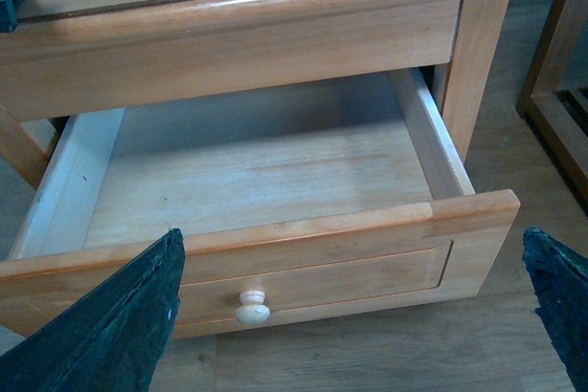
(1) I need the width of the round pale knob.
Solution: 1.9 centimetres, roughly.
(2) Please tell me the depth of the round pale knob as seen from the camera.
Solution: It's 29.3 centimetres away.
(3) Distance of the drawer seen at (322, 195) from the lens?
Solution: Roughly 41.0 centimetres from the viewpoint.
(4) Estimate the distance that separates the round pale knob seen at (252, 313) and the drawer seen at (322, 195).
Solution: Approximately 14.6 centimetres.
